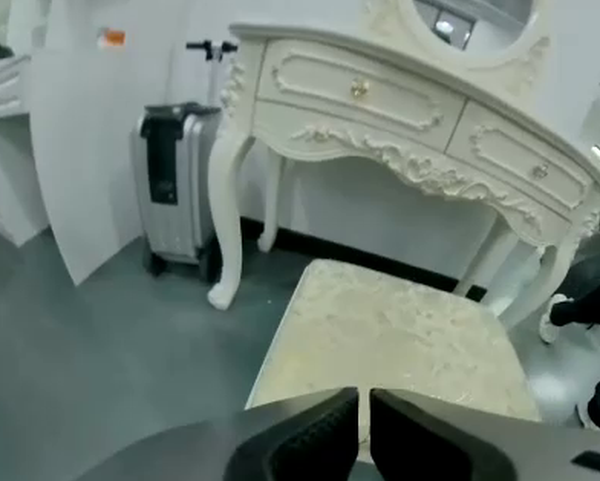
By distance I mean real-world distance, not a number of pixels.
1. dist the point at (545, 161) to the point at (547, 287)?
35.6 cm
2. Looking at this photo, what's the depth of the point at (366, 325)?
29.2 cm
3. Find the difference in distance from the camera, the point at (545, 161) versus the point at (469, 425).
25.8 cm
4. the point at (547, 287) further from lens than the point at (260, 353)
no
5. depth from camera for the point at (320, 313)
30.6 cm
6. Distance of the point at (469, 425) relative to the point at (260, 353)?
73.5 cm
